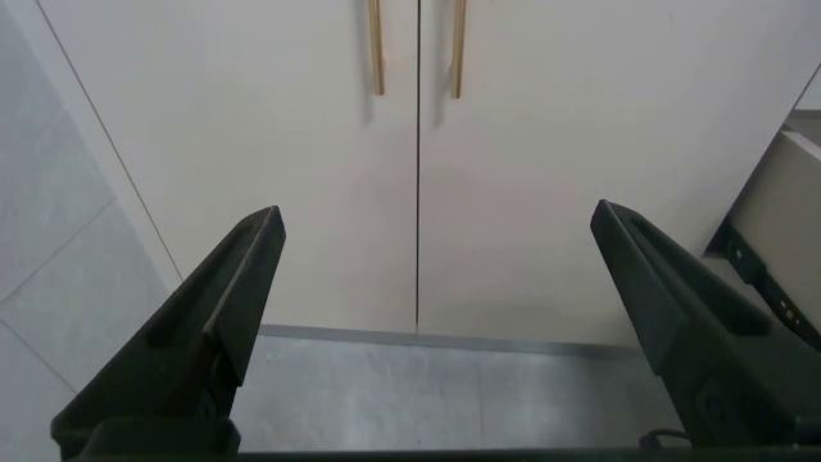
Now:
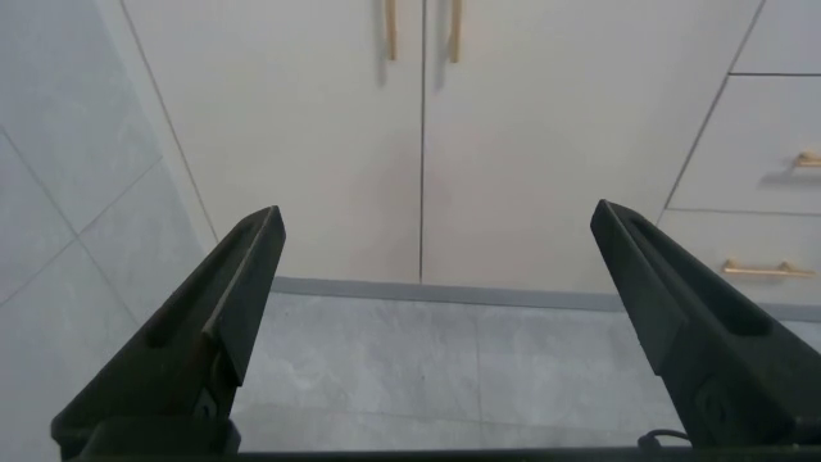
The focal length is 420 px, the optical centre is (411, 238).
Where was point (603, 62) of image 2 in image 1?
[639, 97]
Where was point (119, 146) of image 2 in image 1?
[54, 194]
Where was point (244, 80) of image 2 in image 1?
[202, 114]
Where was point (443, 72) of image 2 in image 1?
[442, 108]
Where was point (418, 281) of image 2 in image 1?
[414, 331]
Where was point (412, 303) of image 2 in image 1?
[408, 349]
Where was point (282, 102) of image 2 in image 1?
[250, 139]
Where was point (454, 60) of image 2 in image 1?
[455, 96]
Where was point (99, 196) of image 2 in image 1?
[25, 258]
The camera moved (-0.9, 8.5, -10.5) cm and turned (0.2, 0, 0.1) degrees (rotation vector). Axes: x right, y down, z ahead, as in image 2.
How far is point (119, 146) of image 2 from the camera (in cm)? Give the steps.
Match in image 1: (54, 194)
Lens distortion: too large to triangulate
Estimated depth: about 62.2 cm
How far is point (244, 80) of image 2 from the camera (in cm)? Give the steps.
Match in image 1: (202, 114)
Lens distortion: small
Corrected for the turn = (202, 114) rotated by (-0.2, 0, -0.1) degrees = (202, 116)
Shift in x = 202 - 244 = -42 px
Pixels from centre = 202 - 411 = -209 px
Depth = (focal length * move right - pixels from centre * move ahead) / shift = (420 * (-0.9) - (-209) * (-10.5)) / (-42) = (-378 - 2194.5) / (-42) = -2572.5 / (-42) = 61.2 cm
